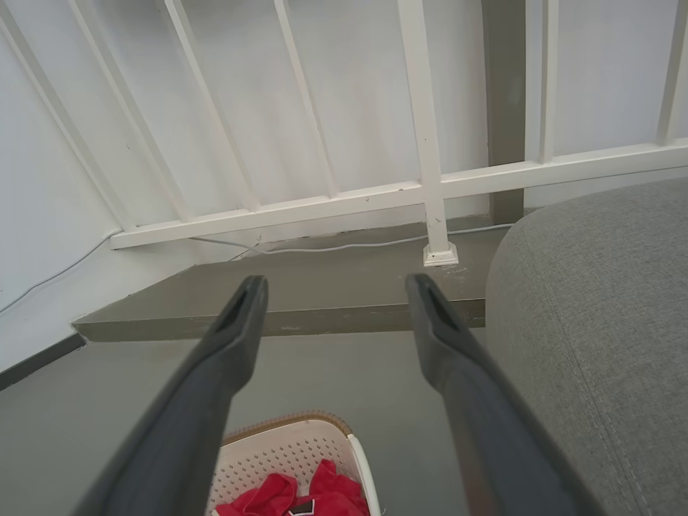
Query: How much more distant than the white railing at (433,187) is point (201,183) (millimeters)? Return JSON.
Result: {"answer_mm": 366}
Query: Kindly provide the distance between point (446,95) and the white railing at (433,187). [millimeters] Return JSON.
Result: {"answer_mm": 291}
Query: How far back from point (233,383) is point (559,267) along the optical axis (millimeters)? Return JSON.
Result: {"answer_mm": 237}
